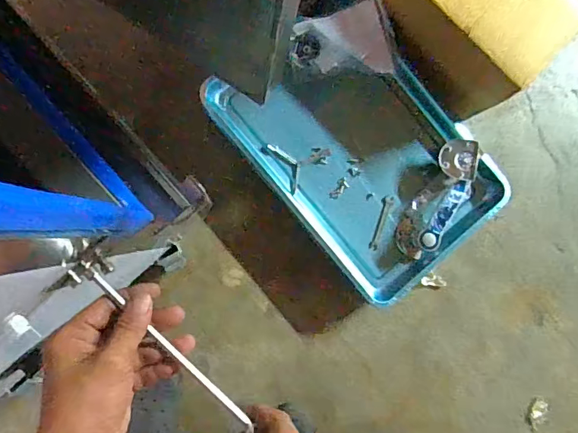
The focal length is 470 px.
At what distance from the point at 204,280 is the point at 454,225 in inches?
20.93

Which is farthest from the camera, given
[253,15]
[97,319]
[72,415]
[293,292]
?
[293,292]

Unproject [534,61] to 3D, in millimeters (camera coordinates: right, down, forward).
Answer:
(433, -273, 823)

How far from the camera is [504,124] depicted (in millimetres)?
1045

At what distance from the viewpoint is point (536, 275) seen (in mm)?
1067

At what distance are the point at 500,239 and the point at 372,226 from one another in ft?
1.031

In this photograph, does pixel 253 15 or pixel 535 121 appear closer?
pixel 253 15

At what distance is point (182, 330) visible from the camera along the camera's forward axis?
3.137 feet

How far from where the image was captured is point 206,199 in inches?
37.36

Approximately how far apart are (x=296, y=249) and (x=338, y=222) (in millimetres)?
114

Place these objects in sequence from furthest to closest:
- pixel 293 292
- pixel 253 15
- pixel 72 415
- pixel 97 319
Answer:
pixel 293 292, pixel 253 15, pixel 97 319, pixel 72 415

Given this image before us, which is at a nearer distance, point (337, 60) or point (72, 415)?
point (72, 415)

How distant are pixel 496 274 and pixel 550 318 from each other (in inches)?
6.29

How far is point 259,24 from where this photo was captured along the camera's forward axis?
92.2 cm

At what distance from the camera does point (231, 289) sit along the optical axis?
3.248ft

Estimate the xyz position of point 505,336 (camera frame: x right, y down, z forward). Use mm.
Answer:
(494, 275, 1065)

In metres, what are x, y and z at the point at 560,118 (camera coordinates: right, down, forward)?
(0.624, -0.225, 1.071)

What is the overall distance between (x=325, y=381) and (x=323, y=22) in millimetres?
758

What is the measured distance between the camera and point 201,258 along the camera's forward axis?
0.970m

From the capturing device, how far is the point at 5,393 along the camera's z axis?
1.180 ft

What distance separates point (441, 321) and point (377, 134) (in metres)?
0.452

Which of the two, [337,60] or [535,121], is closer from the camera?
[337,60]

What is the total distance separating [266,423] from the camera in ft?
1.208
